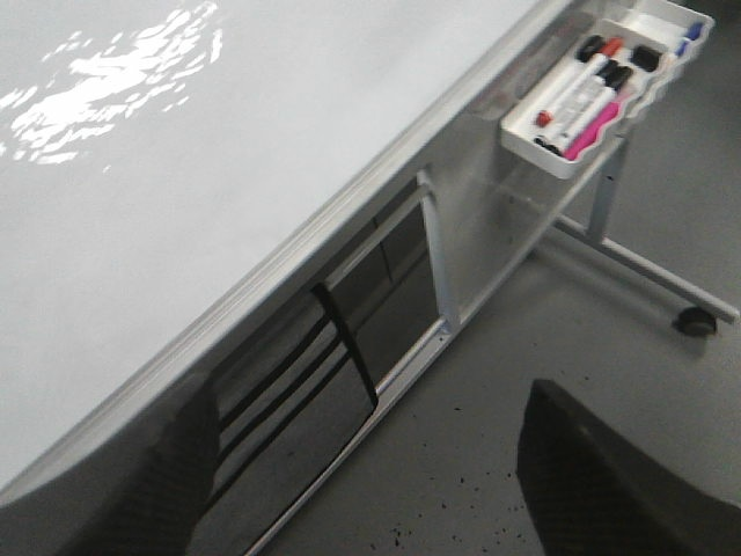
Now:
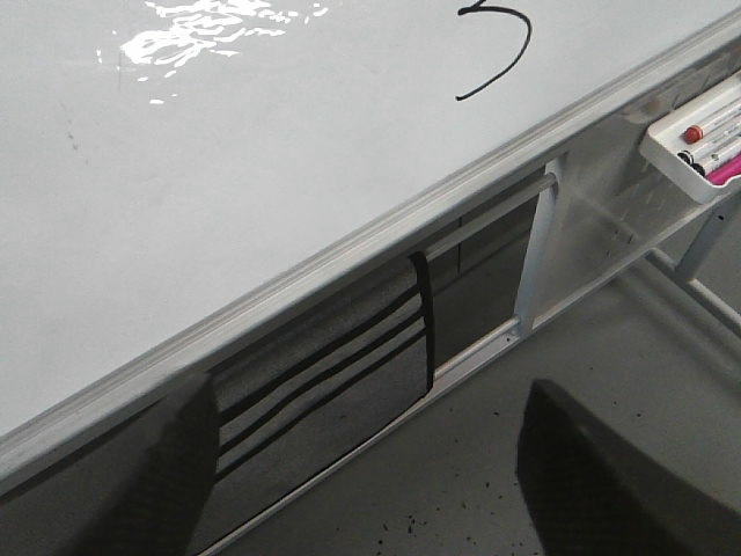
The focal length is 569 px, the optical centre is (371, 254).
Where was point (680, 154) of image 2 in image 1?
[535, 140]
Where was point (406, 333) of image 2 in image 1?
[331, 360]
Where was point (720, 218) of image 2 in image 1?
[610, 178]
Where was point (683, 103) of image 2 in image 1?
[527, 92]
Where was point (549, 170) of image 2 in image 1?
[422, 180]
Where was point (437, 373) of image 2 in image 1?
[379, 388]
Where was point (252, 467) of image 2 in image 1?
[211, 526]
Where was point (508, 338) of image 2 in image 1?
[441, 338]
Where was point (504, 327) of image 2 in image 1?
[433, 328]
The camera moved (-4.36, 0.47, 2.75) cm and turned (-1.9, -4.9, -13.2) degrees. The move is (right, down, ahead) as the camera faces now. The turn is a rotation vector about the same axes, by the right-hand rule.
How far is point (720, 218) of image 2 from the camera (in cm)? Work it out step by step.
Same point in image 1: (610, 178)
Lens distortion: small
Without the rotation = (610, 178) rotated by (1.9, 4.9, 13.2) degrees = (684, 220)
Parallax in x = 684 − 720 = -36 px
Pixels from centre = 684 − 371 = 313 px
Depth = (focal length × move right − pixels from centre × move ahead) / parallax = (569 × (-4.36) − 313 × 2.75) / (-36) = (-2480.84 − 860.75) / (-36) = -3341.59 / (-36) = 92.8 cm
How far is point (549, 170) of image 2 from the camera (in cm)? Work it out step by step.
Same point in image 1: (422, 180)
Lens distortion: small
Without the rotation = (422, 180) rotated by (1.9, 4.9, 13.2) degrees = (490, 179)
Parallax in x = 490 − 549 = -59 px
Pixels from centre = 490 − 371 = 119 px
Depth = (focal length × move right − pixels from centre × move ahead) / parallax = (569 × (-4.36) − 119 × 2.75) / (-59) = (-2480.84 − 327.25) / (-59) = -2808.09 / (-59) = 47.6 cm
